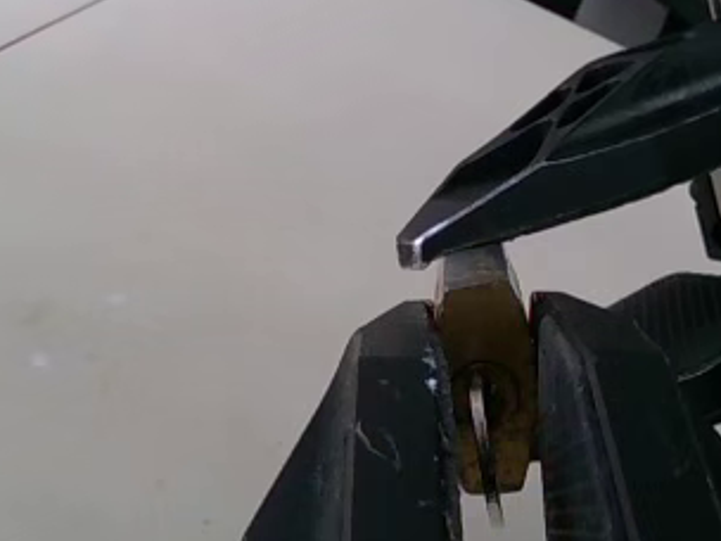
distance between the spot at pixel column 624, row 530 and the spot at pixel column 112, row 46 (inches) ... 14
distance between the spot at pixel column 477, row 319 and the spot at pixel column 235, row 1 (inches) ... 15
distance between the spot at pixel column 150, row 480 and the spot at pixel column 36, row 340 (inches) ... 2
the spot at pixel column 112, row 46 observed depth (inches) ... 15
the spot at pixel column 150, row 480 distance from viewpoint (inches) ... 9
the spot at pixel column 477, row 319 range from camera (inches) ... 4
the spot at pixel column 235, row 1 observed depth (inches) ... 18
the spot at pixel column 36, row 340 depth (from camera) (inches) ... 10
